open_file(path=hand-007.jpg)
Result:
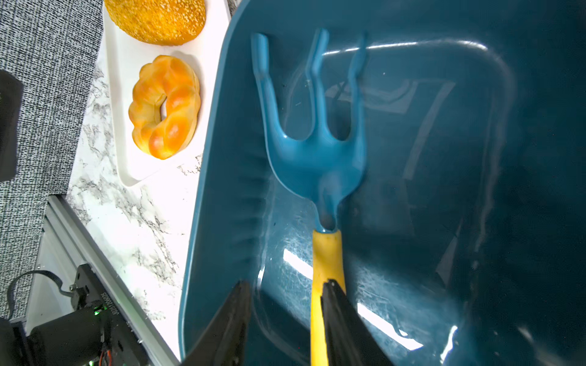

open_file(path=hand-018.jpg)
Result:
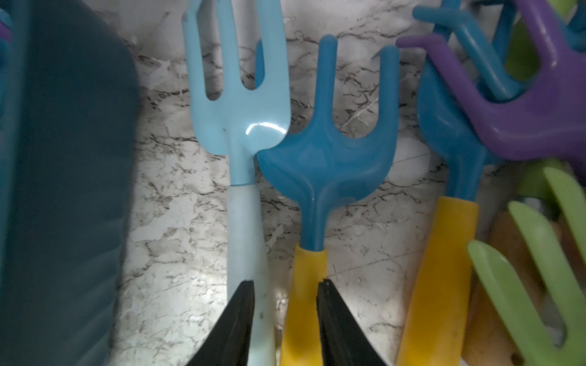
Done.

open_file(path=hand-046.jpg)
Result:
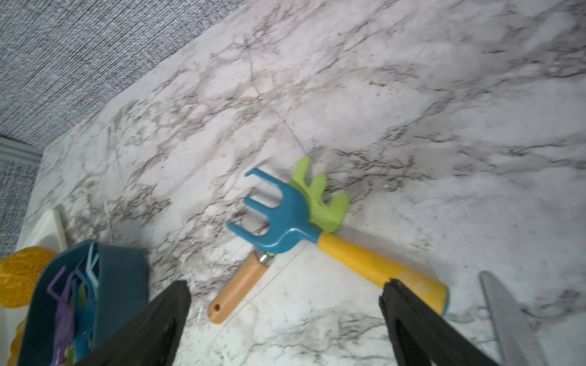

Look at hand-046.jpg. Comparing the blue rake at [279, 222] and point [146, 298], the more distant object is point [146, 298].
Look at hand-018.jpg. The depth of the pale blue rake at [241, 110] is 108 mm.
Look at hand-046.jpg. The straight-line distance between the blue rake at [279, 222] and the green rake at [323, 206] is 49 mm.
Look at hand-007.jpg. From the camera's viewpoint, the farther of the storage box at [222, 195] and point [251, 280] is point [251, 280].
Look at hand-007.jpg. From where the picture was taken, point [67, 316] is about 269 mm away.
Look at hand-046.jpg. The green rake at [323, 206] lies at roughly 215 mm from the camera.
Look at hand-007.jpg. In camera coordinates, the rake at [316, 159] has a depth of 132 mm.
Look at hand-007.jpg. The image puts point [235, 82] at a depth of 129 mm.
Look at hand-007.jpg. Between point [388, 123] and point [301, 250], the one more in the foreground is point [388, 123].
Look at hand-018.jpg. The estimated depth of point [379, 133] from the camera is 101 mm.
